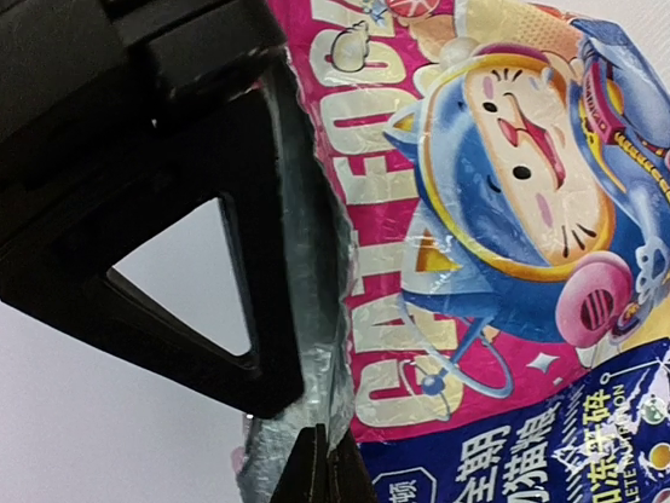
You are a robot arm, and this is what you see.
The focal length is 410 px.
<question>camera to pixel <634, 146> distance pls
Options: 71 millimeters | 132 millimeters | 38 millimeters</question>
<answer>132 millimeters</answer>
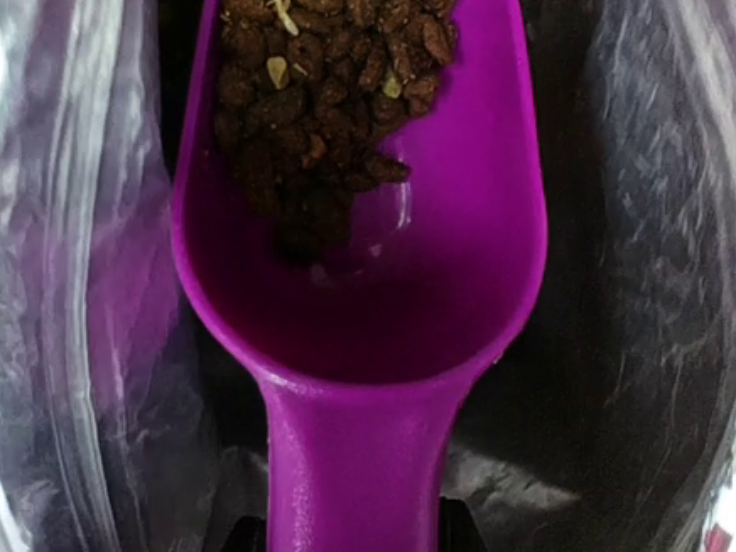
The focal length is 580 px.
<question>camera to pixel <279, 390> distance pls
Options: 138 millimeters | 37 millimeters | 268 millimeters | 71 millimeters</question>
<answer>71 millimeters</answer>
